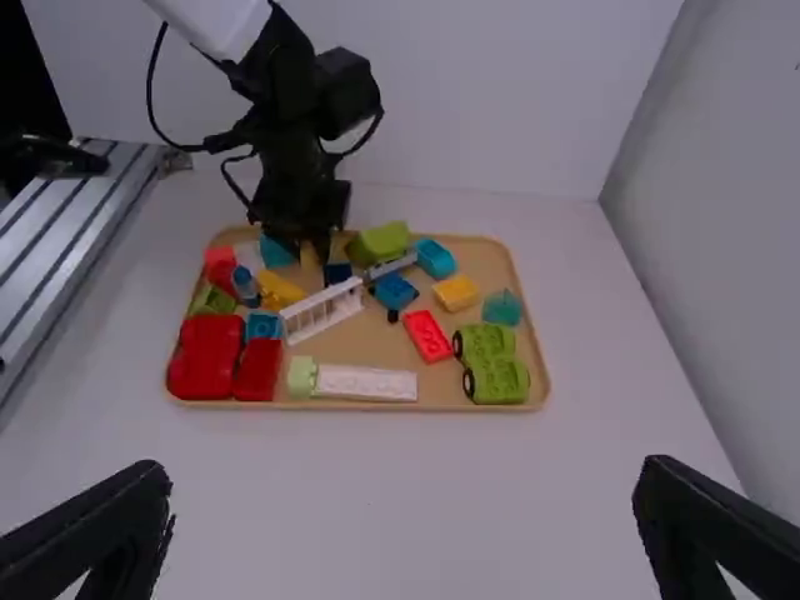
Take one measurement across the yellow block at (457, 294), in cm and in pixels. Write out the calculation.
Physical size ≈ 3.9 cm
Opposite edges: (450, 277), (463, 307)
Size in the image = √((463 - 450)² + (307 - 277)²) = 33 px
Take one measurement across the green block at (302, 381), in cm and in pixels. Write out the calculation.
Physical size ≈ 3.7 cm
Opposite edges: (302, 356), (302, 396)
Size in the image = 396 - 356 = 40 px
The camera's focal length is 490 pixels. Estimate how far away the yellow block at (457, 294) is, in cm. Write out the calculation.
Depth = focal length · physical size / size in the image = 490 · 3.9 / 33 = 57.9 cm
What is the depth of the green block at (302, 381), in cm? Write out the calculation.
Depth = focal length · physical size / size in the image = 490 · 3.7 / 40 = 45.3 cm
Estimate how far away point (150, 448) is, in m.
0.421
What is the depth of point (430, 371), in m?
0.505
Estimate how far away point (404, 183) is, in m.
0.753
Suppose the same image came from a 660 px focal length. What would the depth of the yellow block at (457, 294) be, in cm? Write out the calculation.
Depth = focal length · physical size / size in the image = 660 · 3.9 / 33 = 78.0 cm
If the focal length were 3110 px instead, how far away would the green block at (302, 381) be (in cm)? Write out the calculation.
Depth = focal length · physical size / size in the image = 3110 · 3.7 / 40 = 287.7 cm
